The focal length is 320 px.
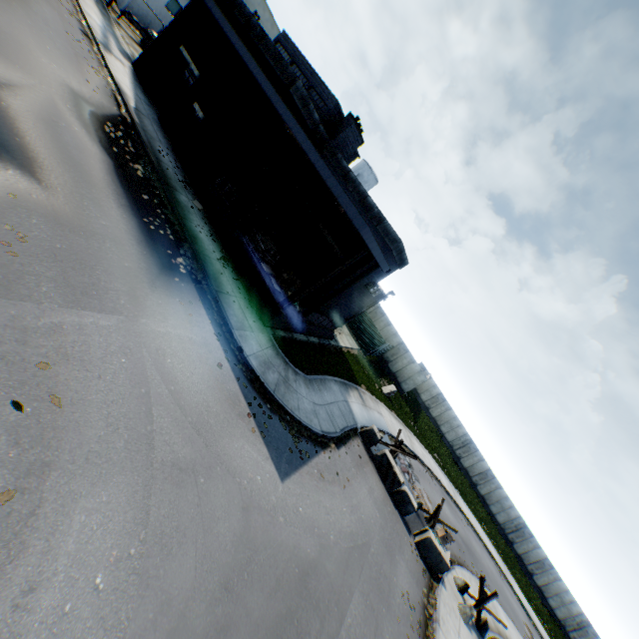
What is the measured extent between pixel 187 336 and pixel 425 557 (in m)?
15.1

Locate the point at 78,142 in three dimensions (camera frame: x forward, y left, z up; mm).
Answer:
(10219, 7712, 5668)

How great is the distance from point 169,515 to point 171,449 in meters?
1.26

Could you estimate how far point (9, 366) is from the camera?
16.6ft

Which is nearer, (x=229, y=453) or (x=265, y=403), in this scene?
(x=229, y=453)

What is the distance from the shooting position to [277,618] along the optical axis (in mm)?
6602

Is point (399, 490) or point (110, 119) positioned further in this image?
point (399, 490)

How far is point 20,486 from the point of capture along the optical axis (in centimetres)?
437

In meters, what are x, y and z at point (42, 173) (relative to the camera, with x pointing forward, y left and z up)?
(8.09, 7.01, 3.70)

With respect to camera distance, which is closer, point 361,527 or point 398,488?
point 361,527

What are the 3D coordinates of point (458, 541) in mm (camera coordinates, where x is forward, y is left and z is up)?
(22141, -9652, -15395)

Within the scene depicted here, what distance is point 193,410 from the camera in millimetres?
7883

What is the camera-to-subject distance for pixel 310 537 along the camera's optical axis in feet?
29.3

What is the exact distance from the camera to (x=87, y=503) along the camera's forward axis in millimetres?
4918

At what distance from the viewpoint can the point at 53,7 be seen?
14.6 m

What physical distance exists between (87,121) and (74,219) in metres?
6.00

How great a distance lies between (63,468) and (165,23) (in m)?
34.7

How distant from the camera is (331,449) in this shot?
13.3 meters

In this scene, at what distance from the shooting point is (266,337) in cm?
1349

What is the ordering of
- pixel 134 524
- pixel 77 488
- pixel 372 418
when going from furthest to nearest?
pixel 372 418 → pixel 134 524 → pixel 77 488

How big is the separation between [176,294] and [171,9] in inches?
1154

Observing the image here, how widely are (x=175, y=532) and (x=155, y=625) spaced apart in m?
1.26

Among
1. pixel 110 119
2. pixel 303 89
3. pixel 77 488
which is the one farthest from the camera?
pixel 303 89
